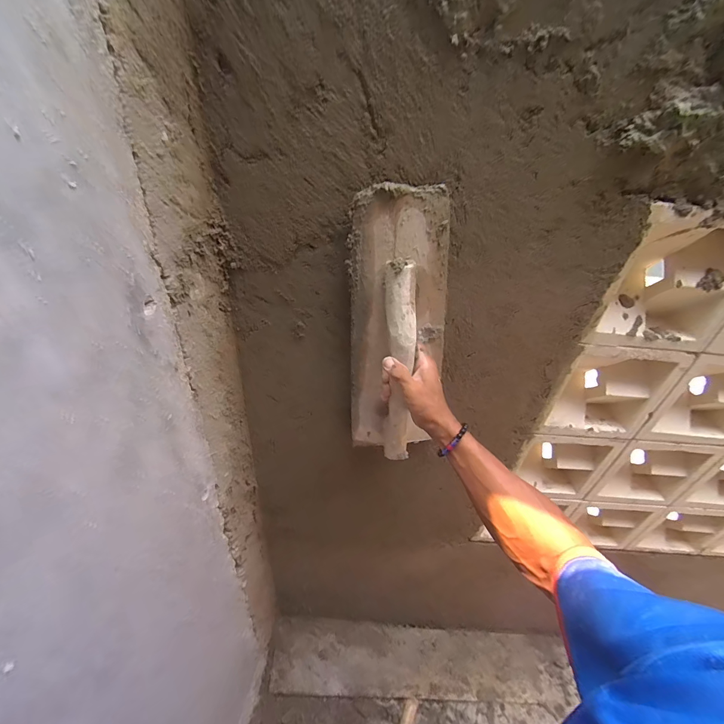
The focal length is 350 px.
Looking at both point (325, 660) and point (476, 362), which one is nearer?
point (476, 362)

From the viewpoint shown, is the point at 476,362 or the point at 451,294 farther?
the point at 476,362

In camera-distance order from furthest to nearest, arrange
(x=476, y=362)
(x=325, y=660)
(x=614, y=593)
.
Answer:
(x=325, y=660) → (x=476, y=362) → (x=614, y=593)

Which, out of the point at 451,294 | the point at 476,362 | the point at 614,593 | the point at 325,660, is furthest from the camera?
the point at 325,660

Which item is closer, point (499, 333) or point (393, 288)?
point (393, 288)

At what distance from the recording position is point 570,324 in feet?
1.680

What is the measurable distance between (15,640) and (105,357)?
0.715 feet

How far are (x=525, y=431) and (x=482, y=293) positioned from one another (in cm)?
30.9

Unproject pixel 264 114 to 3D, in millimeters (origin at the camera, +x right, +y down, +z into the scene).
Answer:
(-103, -264, 369)

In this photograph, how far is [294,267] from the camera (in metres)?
0.472

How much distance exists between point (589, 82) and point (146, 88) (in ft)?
1.378

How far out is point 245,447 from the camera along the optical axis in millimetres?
646

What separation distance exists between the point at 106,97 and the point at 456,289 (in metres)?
0.408

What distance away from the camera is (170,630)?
0.492 metres

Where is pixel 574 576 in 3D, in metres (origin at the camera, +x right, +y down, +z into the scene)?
(0.216, 0.218, 0.353)

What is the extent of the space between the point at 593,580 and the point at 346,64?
1.817 feet

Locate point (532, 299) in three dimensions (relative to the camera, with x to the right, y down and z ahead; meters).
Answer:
(0.242, -0.089, 0.492)

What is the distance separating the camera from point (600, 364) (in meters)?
0.570

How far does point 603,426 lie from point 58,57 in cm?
83.2

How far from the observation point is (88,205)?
0.864 ft

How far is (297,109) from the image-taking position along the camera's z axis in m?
0.366

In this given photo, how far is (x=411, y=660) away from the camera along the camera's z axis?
1.113m

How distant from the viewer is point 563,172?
1.303 ft
